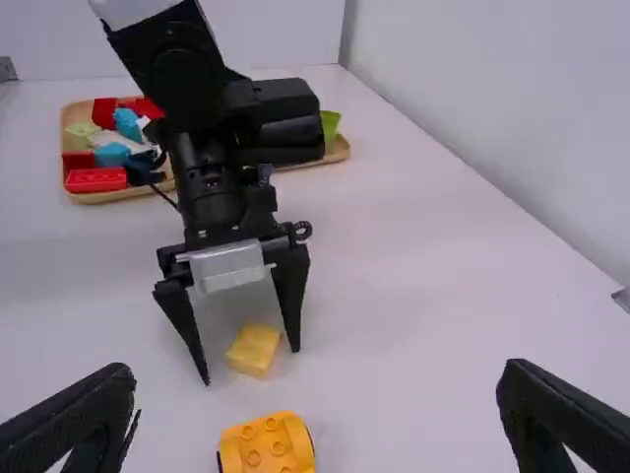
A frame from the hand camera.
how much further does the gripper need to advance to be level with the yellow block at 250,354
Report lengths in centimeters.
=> 16.0 cm
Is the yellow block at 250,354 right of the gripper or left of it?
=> Left
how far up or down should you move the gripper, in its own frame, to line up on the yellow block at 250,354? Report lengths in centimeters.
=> 13.7 cm down
